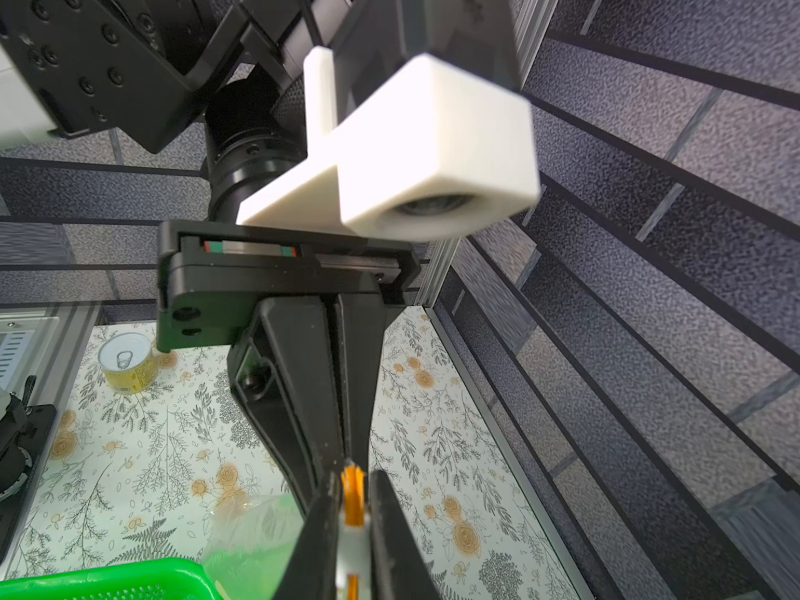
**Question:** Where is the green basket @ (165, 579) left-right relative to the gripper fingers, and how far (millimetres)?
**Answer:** Left by 189 mm.

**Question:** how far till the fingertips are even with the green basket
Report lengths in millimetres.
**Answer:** 131 mm.

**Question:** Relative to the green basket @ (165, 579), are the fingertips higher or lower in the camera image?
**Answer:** Higher.

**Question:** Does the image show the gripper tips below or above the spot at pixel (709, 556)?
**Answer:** Above.

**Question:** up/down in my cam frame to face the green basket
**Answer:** Down.

